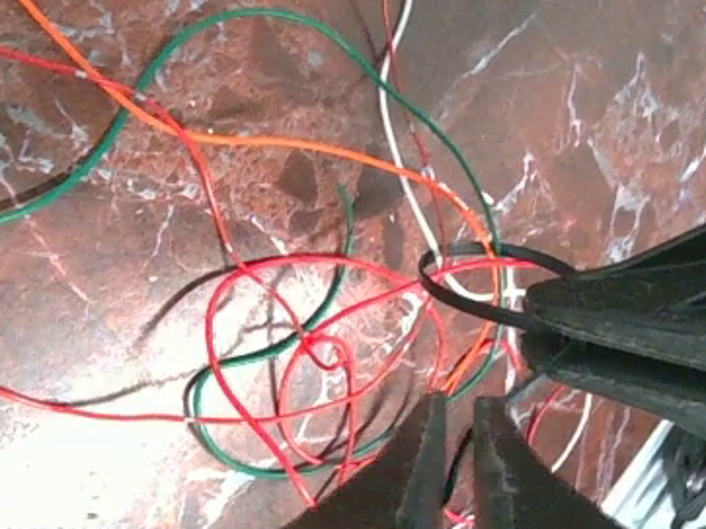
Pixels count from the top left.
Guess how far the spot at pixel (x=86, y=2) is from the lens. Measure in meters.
0.191 meters

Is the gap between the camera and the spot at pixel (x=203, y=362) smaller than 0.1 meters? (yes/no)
no

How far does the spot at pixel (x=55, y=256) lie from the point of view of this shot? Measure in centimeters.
19.4 centimeters

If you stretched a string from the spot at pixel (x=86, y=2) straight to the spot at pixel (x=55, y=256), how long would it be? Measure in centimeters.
6.0 centimeters

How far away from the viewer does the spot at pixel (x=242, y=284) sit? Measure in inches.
8.9 inches

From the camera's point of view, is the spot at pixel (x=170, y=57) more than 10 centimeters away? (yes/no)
yes

